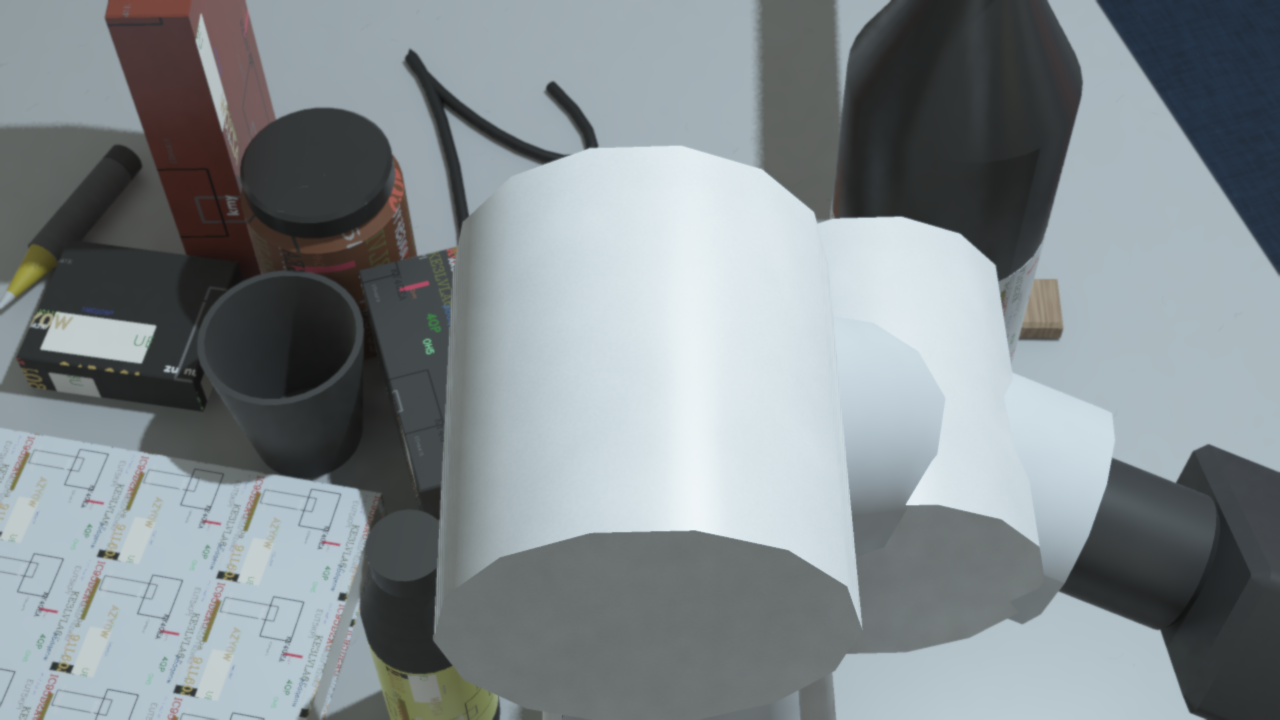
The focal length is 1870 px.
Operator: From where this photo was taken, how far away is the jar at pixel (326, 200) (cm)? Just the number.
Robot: 82.7
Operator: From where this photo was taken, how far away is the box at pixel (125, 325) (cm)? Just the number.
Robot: 89.5
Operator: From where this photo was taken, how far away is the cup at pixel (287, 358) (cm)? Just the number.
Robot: 88.2
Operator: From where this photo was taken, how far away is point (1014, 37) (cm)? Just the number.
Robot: 65.7
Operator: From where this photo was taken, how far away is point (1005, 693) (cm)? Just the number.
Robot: 80.8
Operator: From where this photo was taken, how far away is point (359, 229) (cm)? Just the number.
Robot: 83.8
